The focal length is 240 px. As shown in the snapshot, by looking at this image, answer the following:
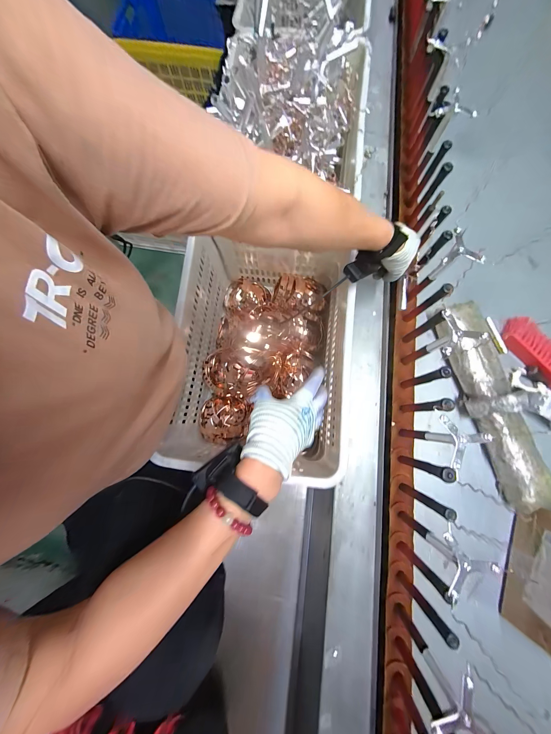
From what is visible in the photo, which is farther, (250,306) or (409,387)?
(250,306)

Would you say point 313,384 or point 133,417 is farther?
point 313,384

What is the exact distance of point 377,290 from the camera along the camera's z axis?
0.586 m

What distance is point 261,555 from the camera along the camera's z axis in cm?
64.9

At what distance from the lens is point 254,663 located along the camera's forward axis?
2.358ft

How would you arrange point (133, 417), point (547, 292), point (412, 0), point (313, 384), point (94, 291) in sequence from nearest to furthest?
1. point (94, 291)
2. point (133, 417)
3. point (313, 384)
4. point (547, 292)
5. point (412, 0)

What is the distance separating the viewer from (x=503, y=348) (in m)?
0.542

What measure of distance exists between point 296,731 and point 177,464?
79.5 cm

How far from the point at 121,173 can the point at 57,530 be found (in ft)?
4.365

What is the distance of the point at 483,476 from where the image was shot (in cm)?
51.6

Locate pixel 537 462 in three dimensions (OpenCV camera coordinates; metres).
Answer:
(0.486, 0.177, 0.449)

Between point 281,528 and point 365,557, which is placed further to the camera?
point 281,528

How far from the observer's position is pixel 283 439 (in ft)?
0.957

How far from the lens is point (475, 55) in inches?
33.14

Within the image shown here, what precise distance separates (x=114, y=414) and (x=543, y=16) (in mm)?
1763

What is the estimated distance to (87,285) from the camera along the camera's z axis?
164 mm

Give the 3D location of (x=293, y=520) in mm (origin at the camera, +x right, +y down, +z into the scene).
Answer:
(47, 408, 643)

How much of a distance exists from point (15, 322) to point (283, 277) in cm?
58.9

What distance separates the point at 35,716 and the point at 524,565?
0.675m

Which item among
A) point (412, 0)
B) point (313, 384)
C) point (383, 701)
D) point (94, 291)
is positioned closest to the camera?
point (94, 291)

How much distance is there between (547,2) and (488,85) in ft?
1.346

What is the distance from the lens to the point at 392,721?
1.299ft

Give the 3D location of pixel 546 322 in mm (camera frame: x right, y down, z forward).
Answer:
(691, -114, 616)
